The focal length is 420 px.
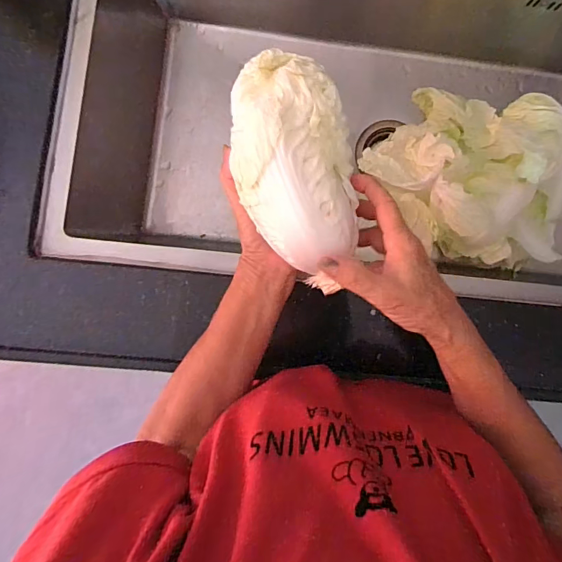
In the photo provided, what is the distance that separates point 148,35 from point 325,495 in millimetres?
594

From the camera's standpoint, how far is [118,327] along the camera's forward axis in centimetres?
47.2

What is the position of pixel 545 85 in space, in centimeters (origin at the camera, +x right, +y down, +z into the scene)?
(43.0, -31.8, 59.5)

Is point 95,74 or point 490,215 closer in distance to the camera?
point 95,74

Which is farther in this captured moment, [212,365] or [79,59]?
[79,59]

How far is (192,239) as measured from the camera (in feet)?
2.075

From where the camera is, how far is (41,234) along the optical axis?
0.471 meters

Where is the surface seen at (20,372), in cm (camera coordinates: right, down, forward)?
(-73.3, 24.3, 136.5)

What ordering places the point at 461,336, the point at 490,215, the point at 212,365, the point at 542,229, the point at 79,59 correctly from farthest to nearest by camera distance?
the point at 542,229 → the point at 490,215 → the point at 79,59 → the point at 212,365 → the point at 461,336

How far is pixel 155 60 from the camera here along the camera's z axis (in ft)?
1.971

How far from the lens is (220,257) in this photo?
1.542ft

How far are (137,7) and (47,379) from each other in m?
1.194

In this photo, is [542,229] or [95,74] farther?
[542,229]

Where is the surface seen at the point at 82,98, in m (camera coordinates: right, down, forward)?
(-0.211, -0.199, 0.460)

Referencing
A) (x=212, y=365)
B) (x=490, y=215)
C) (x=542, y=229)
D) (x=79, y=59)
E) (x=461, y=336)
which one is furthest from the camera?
(x=542, y=229)

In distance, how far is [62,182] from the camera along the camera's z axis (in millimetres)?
466

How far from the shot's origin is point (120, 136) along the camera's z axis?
0.549 metres

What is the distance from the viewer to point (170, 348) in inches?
18.35

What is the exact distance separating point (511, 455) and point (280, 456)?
178mm

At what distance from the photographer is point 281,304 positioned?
1.316 feet

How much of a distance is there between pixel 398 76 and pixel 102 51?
1.397ft

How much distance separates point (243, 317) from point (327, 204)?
5.31 inches

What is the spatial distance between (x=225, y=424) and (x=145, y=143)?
1.437ft
